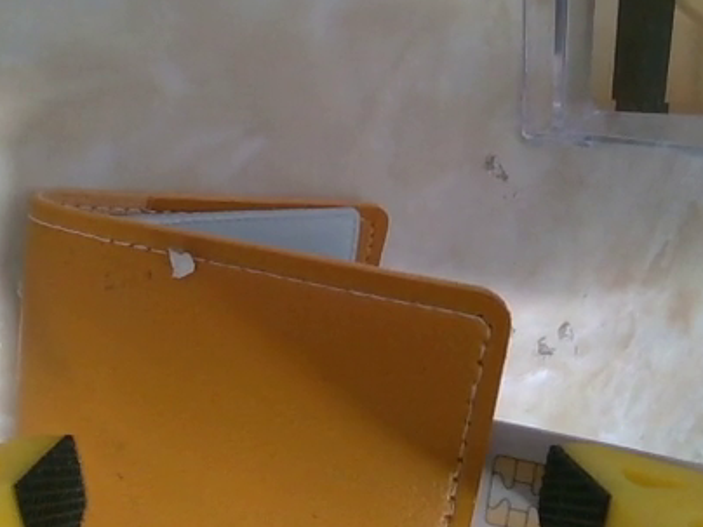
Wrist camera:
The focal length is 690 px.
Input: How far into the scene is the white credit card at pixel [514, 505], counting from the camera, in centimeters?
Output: That's 10.1 cm.
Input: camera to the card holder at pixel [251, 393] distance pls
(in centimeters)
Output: That's 10.1 cm.
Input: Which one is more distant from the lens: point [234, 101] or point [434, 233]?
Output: That would be point [434, 233].
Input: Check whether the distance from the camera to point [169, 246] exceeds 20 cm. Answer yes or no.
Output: No
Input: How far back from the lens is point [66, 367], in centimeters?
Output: It's roughly 10.9 cm from the lens.
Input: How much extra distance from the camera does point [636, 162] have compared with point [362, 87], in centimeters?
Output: Looks like 8.3 cm.
